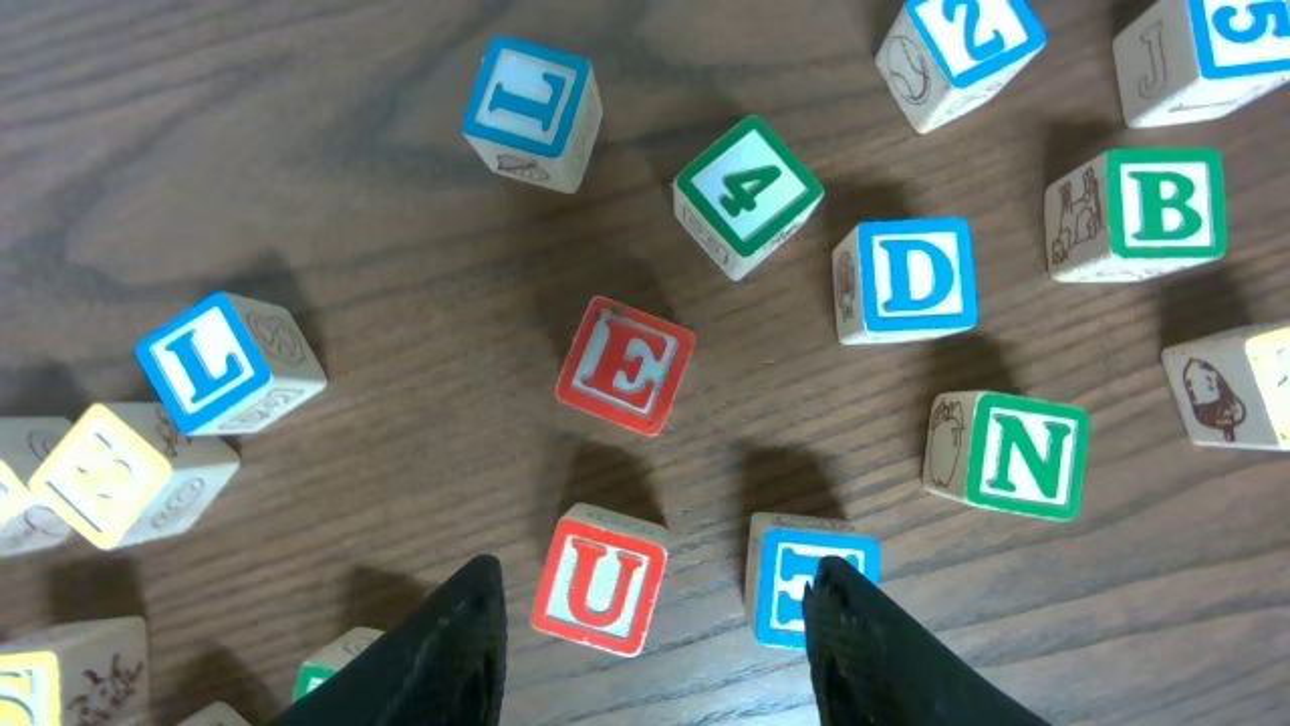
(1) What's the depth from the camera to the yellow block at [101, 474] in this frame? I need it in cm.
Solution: around 17.7 cm
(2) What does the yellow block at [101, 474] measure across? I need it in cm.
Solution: around 3.0 cm
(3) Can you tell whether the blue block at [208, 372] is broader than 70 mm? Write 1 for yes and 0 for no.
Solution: 0
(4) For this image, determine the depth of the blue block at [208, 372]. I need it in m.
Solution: around 0.178 m
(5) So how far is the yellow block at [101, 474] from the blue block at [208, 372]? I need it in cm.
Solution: around 4.0 cm
